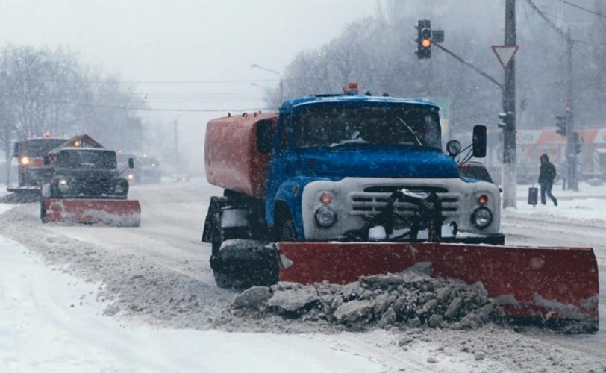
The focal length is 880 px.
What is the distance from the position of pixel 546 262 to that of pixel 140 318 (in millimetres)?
3723

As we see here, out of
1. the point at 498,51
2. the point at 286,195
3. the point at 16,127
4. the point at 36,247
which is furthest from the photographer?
the point at 16,127

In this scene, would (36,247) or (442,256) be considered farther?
(36,247)

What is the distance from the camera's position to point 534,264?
304 inches

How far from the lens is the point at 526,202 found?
3297cm

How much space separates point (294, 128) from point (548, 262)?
3.35 m

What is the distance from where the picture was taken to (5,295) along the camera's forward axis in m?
9.45

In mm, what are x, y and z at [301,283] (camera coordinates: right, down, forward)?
(-17, 881, 8039)

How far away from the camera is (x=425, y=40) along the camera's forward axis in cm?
2509

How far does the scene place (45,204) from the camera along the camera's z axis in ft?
67.9

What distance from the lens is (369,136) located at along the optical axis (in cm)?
957

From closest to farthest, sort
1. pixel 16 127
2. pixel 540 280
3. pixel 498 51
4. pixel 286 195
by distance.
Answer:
1. pixel 540 280
2. pixel 286 195
3. pixel 498 51
4. pixel 16 127

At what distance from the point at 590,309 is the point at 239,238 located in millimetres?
4481

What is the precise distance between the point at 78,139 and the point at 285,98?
4673 centimetres

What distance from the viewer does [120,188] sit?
72.2ft

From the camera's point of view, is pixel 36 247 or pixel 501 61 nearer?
pixel 36 247

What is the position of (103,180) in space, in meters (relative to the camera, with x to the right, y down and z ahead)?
(-4.97, -0.14, 21.97)

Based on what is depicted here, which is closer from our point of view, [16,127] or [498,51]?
[498,51]

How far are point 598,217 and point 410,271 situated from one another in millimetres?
17264

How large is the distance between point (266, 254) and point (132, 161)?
16778mm

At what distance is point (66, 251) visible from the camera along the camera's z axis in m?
13.9

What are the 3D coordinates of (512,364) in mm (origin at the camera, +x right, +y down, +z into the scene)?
(1488, 1265, 6270)

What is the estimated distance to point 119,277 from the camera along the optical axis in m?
10.8
